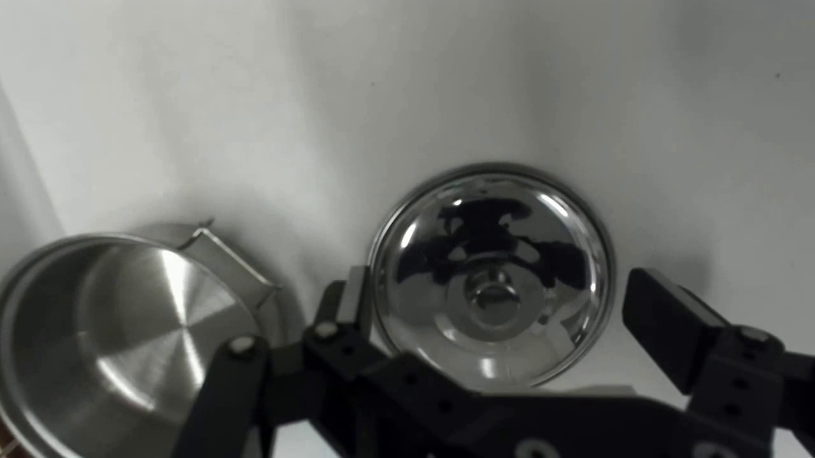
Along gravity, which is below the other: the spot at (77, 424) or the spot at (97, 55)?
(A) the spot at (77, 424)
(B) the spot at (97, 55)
B
